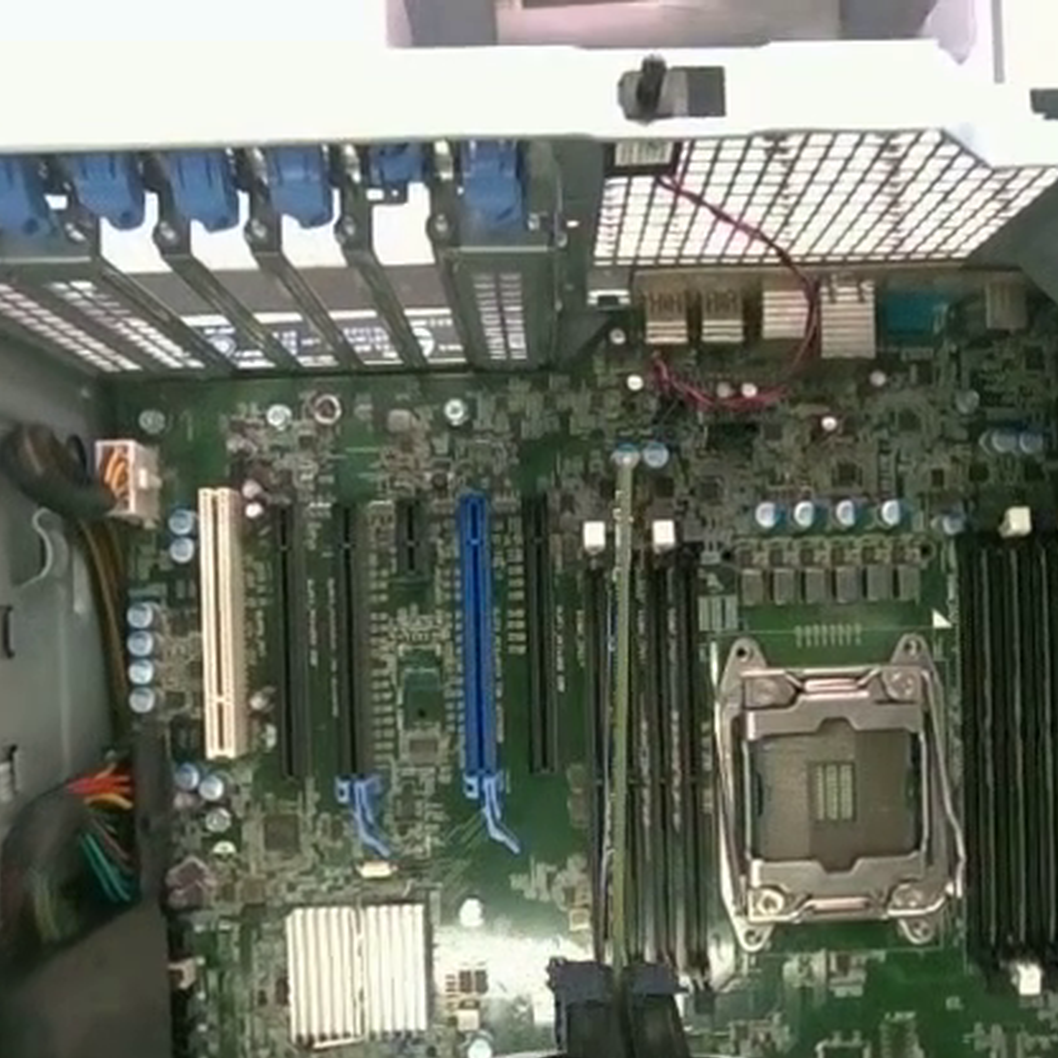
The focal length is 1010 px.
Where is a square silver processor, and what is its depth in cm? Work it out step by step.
Location: (840, 827)
Opposite edges: (830, 669), (845, 918)
Size in pixels = sqrt((845 - 830)^2 + (918 - 669)^2) = 249 px
Actual size: about 8.2 cm
Distance from the camera = focal length * actual size / size in pixels = 1010 * 8.2 / 249 = 33.3 cm
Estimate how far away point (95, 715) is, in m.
0.318
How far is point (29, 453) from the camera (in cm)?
26.5
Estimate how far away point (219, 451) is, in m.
0.331
